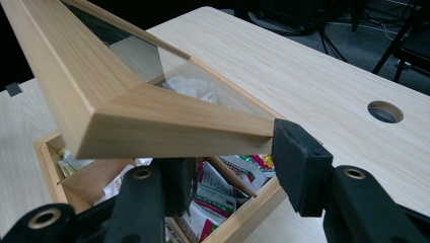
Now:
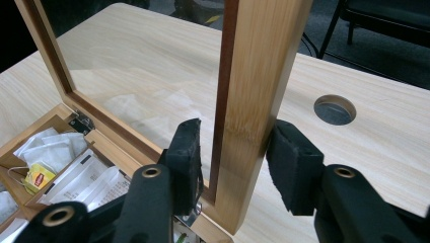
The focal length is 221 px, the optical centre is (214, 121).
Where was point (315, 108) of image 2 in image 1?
[368, 108]
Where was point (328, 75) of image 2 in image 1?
[382, 87]
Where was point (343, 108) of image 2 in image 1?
[390, 114]
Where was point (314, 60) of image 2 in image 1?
[371, 74]
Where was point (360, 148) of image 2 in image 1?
[403, 141]
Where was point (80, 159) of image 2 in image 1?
[208, 96]
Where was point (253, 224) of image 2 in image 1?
hidden
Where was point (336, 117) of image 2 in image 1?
[385, 118]
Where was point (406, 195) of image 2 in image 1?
out of view
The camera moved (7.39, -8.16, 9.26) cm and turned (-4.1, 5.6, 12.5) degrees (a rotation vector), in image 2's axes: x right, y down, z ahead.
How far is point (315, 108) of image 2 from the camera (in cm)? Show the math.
Same point in image 1: (368, 108)
Lens distortion: small
With the camera's turn undone = (368, 108) rotated by (4.1, -5.6, -12.5) degrees = (332, 64)
Disparity in y = 64 - 108 = -44 px
Pixels from centre = 64 - 121 = -57 px
Depth = (focal length * move down - pixels from centre * move ahead) / disparity = (221 * (-8.16) - (-57) * 9.26) / (-44) = (-1803.36 - (-527.82)) / (-44) = -1275.54 / (-44) = 29.0 cm
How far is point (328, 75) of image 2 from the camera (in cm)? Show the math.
Same point in image 1: (382, 87)
Lens distortion: small
With the camera's turn undone = (382, 87) rotated by (4.1, -5.6, -12.5) degrees = (341, 42)
Disparity in y = 42 - 75 = -33 px
Pixels from centre = 42 - 121 = -79 px
Depth = (focal length * move down - pixels from centre * move ahead) / disparity = (221 * (-8.16) - (-79) * 9.26) / (-33) = (-1803.36 - (-731.54)) / (-33) = -1071.82 / (-33) = 32.5 cm
